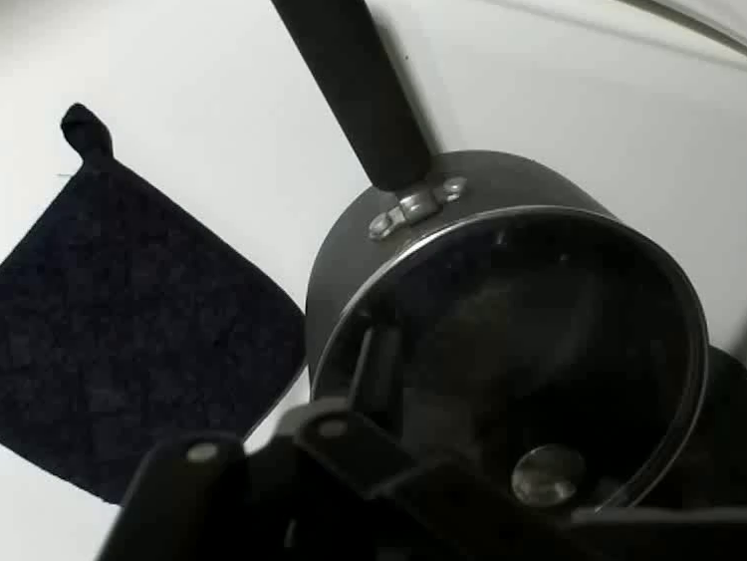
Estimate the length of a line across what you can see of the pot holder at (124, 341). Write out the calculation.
Physical size ≈ 16.6 cm
Opposite edges: (0, 442), (201, 225)
Size in pixels = √((201 − 0)² + (442 − 225)²) = 296 px
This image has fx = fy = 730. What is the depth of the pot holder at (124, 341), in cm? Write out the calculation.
Depth = focal length × physical size / size in pixels = 730 × 16.6 / 296 = 40.9 cm
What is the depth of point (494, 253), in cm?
43.2
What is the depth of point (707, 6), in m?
0.412
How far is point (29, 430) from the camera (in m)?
0.402
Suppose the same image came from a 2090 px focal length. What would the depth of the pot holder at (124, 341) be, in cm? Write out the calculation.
Depth = focal length × physical size / size in pixels = 2090 × 16.6 / 296 = 117.2 cm
